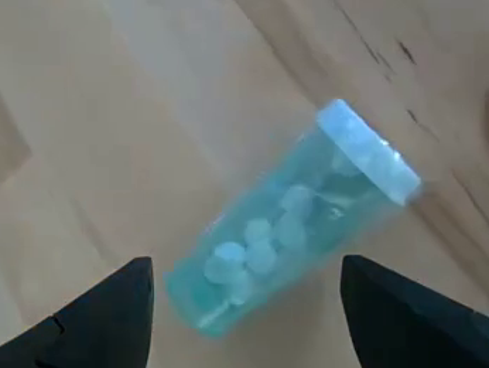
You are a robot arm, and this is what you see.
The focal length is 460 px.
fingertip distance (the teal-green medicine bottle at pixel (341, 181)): 30 mm
